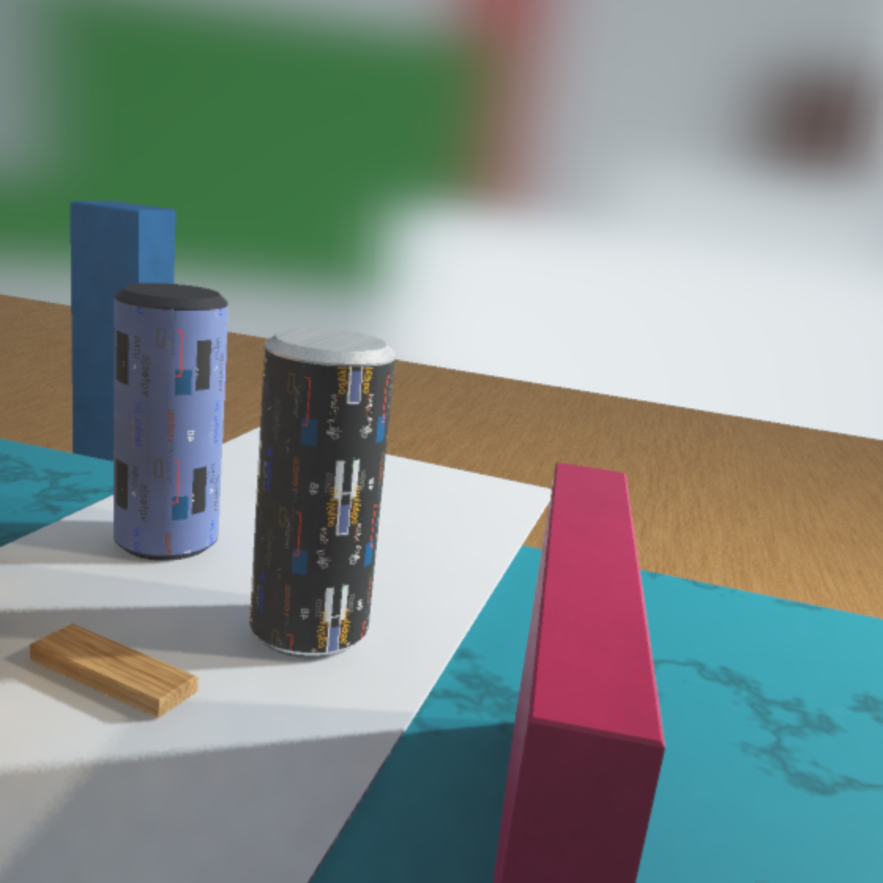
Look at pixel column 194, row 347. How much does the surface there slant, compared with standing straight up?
0°.
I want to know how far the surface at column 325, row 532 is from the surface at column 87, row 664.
0.104 meters.
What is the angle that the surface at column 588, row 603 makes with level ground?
0°.
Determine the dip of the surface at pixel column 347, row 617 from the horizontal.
90°.
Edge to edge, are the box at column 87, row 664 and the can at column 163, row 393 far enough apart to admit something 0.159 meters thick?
No.
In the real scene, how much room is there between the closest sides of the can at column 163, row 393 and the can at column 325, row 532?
0.063 meters.
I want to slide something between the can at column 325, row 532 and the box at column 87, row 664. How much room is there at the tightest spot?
0.039 meters.
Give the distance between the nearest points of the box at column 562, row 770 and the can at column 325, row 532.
0.077 meters.
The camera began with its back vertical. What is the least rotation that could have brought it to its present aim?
17°.
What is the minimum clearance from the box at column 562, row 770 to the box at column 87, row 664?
0.123 meters.
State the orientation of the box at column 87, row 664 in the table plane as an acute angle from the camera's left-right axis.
26°.
